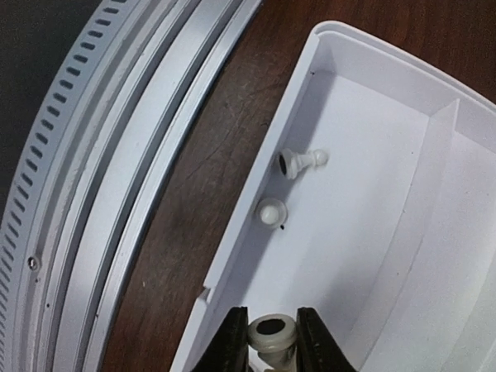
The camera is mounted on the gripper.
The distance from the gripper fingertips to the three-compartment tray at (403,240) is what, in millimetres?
82

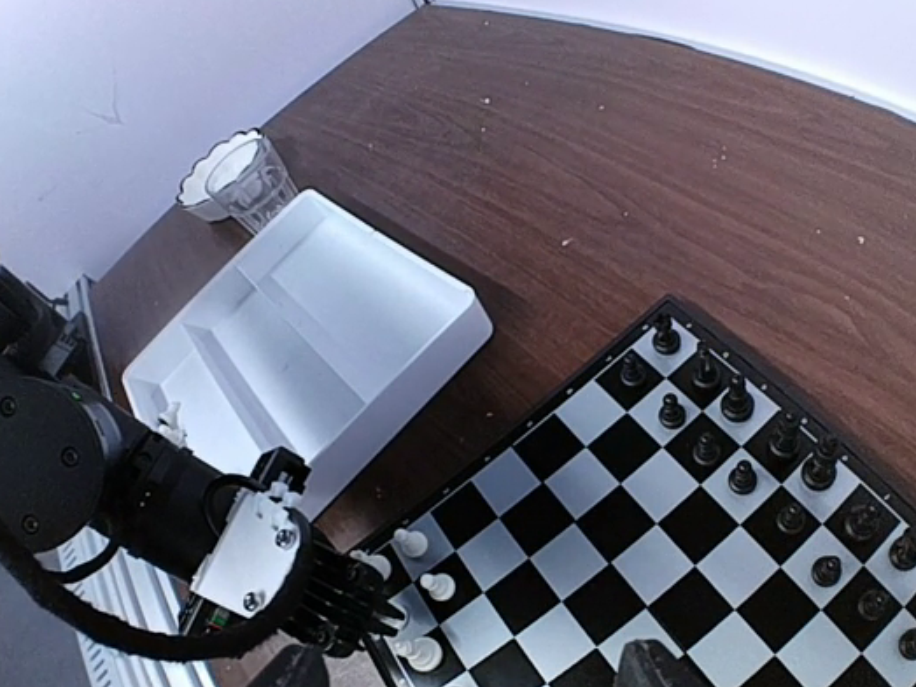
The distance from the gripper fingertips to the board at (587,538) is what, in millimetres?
227

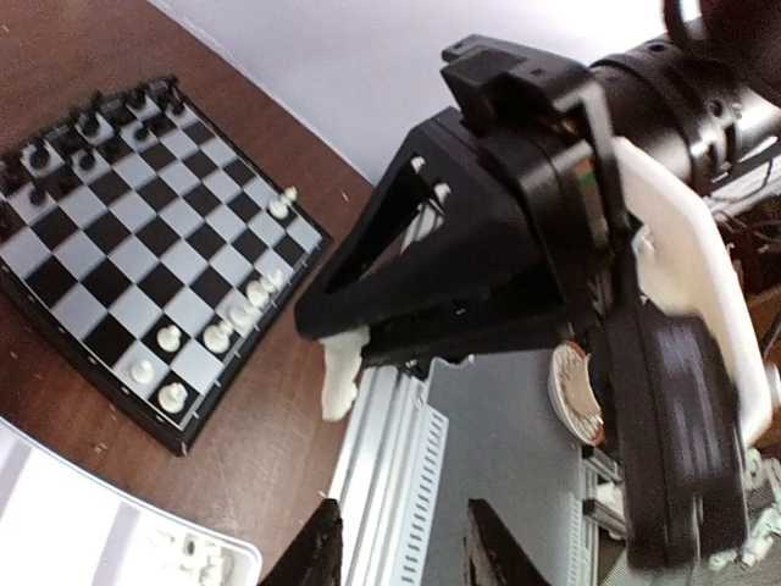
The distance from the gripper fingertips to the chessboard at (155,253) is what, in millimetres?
297

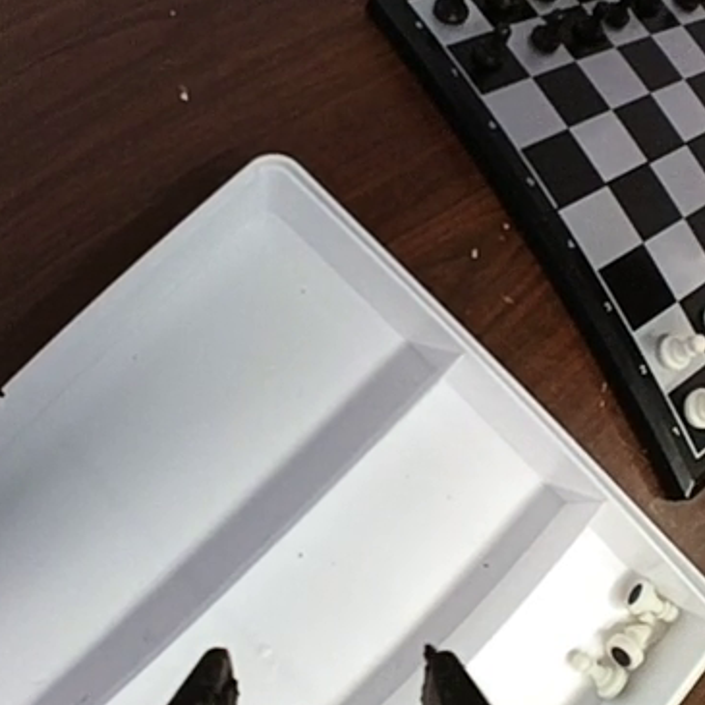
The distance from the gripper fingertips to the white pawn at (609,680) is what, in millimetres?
199

